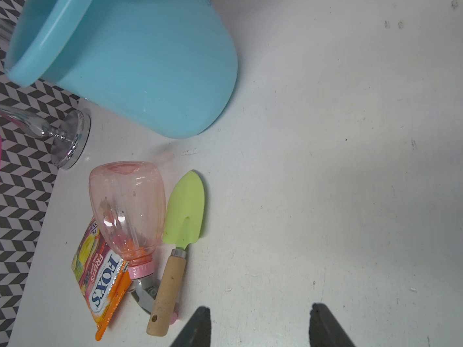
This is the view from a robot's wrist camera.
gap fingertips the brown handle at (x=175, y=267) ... 18.6 cm
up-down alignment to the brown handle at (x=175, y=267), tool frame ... down 10.8 cm
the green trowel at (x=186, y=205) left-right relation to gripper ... left
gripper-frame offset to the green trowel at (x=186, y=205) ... left 7.6 cm, down 6.0 cm and forward 18.0 cm
